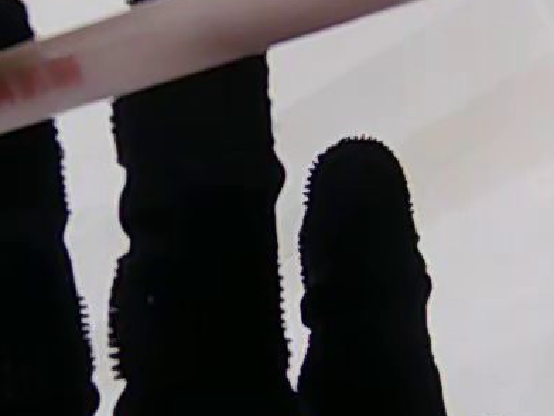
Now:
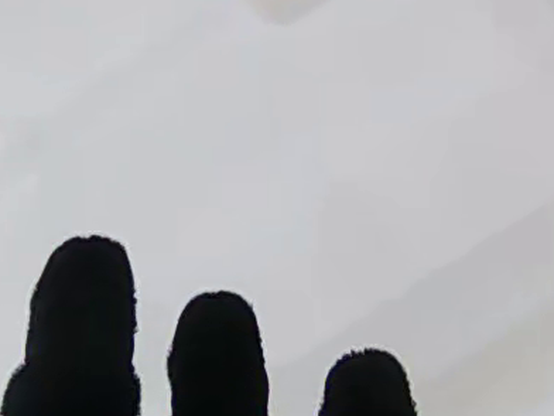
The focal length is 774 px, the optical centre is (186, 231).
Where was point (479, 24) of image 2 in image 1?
out of view
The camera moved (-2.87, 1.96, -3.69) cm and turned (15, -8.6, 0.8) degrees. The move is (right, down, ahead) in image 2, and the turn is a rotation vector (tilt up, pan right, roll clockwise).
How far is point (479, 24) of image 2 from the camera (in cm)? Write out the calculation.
In image 1: out of view, so can't triangulate
Depth ≈ 40.4 cm
